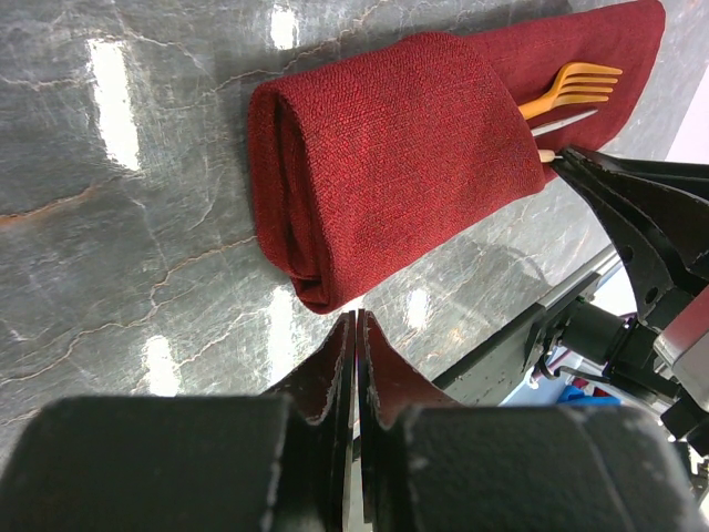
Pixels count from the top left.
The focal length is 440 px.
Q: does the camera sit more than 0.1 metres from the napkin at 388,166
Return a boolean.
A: True
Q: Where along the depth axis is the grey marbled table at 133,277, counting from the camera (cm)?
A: 12.3 centimetres.
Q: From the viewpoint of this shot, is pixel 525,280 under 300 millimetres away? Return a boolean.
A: False
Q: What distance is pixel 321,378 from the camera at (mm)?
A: 91 millimetres.
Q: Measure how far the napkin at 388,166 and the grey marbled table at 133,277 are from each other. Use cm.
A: 8.4 centimetres.
